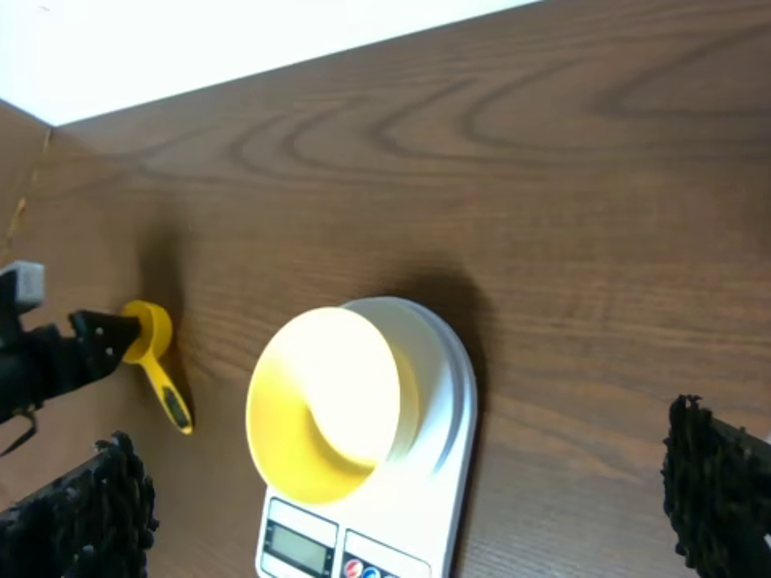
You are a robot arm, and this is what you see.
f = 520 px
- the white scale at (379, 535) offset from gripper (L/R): 8 millimetres left
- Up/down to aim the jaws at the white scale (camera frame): Down
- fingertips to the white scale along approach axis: 168 millimetres
